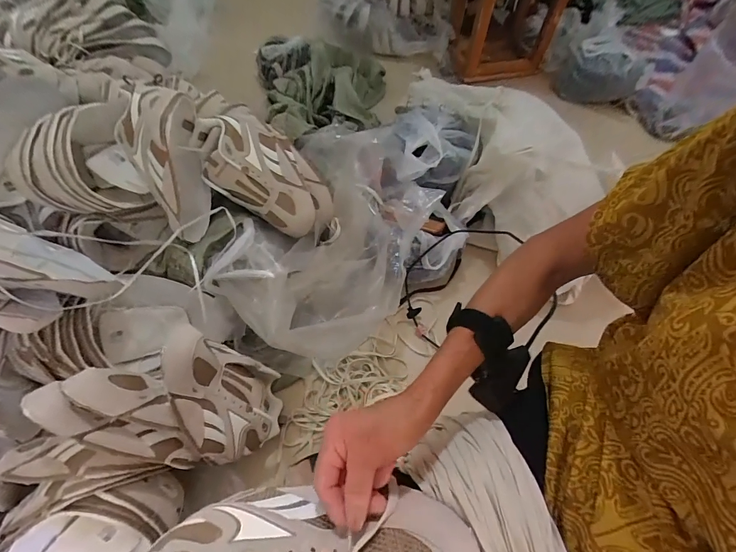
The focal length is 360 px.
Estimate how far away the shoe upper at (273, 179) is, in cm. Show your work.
Endpoints: (196, 122), (329, 223)
Physical size: about 34.1 cm
Size in the image = sqrt((329 - 196)^2 + (223 - 122)^2) = 167 px
Depth = focal length * physical size / size in the image = 360 * 34.1 / 167 = 73.5 cm
